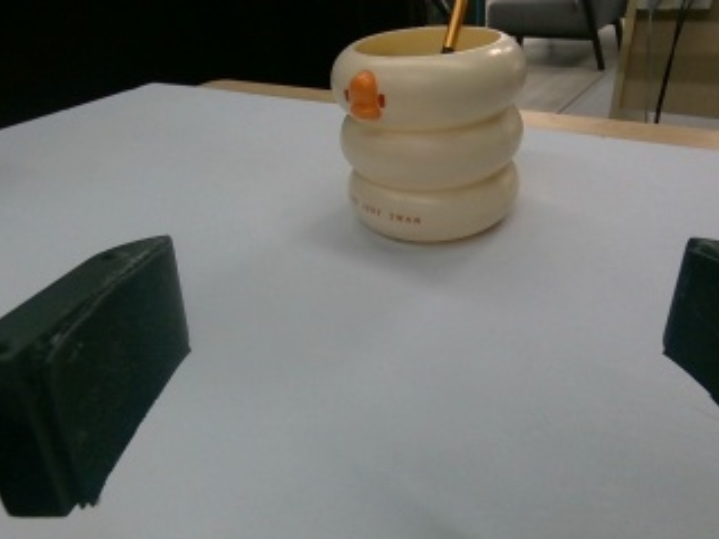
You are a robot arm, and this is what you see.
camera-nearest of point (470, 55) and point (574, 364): point (574, 364)
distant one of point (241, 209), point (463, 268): point (241, 209)
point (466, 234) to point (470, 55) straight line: 9.1 cm
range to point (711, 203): 27.1 cm
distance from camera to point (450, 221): 25.8 cm
